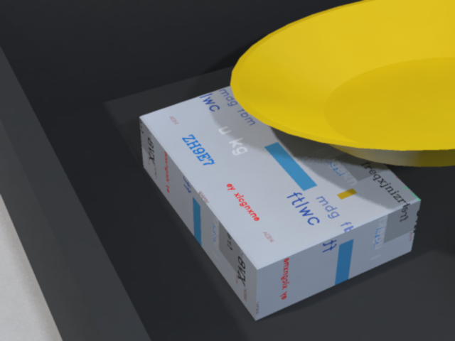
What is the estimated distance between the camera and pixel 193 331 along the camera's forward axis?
326 mm

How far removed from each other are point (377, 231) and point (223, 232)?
5.6 centimetres

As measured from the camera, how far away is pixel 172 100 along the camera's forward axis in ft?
1.391

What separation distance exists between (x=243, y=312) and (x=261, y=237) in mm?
31

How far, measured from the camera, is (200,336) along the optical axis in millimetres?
324

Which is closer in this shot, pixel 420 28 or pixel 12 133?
pixel 12 133

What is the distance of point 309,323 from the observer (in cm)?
32.8

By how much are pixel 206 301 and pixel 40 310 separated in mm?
61

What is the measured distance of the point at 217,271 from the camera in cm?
34.7

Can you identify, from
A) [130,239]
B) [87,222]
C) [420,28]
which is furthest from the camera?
[420,28]

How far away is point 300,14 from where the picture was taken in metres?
0.442

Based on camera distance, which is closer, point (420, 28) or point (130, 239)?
point (130, 239)

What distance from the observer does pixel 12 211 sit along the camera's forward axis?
1.167 ft

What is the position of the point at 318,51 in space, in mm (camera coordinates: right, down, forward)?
(39, -51, 393)

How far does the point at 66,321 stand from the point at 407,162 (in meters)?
0.126

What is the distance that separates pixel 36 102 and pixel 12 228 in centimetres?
6.5

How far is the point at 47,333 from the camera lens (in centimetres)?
33.0

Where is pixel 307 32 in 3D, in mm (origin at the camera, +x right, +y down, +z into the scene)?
(35, -60, 398)

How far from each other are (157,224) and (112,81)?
85mm

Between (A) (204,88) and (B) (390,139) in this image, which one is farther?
(A) (204,88)

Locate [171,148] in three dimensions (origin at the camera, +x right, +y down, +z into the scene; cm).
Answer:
(-2.2, -0.8, 35.5)

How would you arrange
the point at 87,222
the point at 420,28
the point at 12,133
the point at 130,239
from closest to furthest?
the point at 87,222
the point at 12,133
the point at 130,239
the point at 420,28

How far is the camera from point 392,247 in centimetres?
34.5
